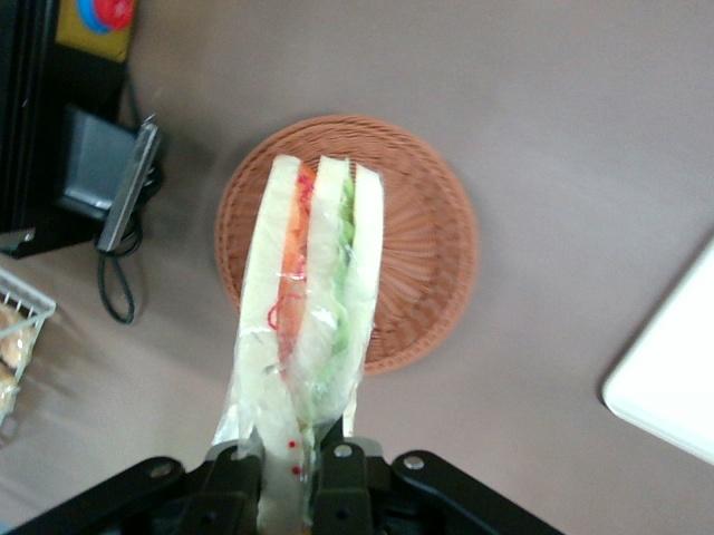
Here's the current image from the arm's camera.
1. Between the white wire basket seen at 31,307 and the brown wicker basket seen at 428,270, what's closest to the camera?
The brown wicker basket, I think.
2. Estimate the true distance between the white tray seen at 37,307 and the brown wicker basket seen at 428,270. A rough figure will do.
Close to 56 cm.
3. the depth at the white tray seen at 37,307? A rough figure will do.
Somewhere near 62 cm.
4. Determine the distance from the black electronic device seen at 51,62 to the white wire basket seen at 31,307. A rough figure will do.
approx 36 cm
